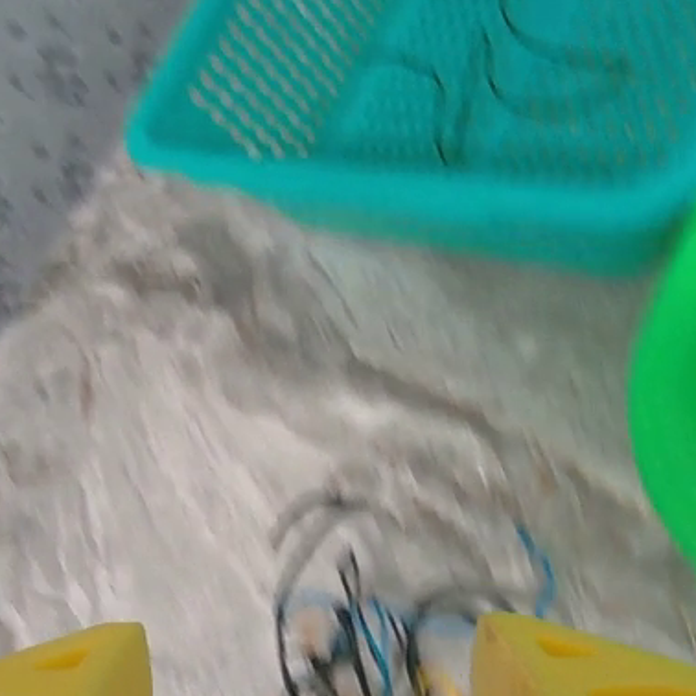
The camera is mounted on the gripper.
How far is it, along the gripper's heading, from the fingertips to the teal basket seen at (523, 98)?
32.4 cm

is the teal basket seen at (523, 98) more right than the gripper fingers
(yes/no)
Yes

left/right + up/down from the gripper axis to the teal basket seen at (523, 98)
Right: 11.4 cm and up: 4.6 cm

